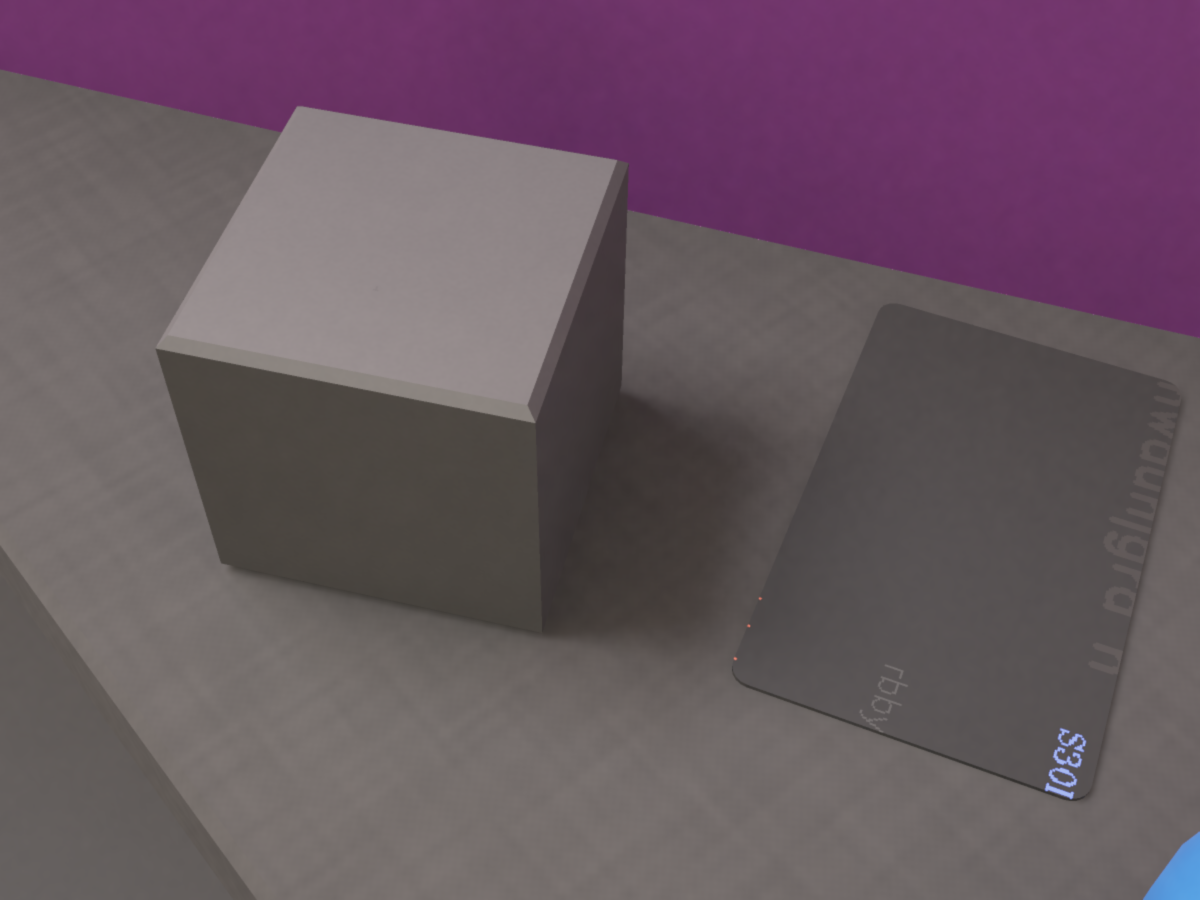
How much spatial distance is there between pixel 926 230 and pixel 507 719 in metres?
0.119

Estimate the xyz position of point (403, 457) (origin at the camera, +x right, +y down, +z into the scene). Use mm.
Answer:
(-27, 1, 211)

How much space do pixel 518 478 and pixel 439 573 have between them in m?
0.030

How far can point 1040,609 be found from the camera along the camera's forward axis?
241 mm

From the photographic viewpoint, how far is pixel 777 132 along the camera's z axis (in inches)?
10.80

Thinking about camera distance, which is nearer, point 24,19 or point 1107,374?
point 1107,374

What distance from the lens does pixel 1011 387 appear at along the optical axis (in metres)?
0.270

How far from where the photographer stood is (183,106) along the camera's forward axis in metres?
0.316

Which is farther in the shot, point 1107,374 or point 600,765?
point 1107,374

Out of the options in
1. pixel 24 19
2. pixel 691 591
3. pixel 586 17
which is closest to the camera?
pixel 691 591

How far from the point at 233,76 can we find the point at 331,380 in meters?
0.126

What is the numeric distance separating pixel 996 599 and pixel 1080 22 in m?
0.090

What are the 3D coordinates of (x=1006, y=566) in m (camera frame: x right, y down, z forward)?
(0.064, 0.018, 0.246)

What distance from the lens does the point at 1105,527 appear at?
0.251 metres

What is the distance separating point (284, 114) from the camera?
1.013 feet

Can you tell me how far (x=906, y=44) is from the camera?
253 millimetres

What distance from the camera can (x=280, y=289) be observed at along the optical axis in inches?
8.32
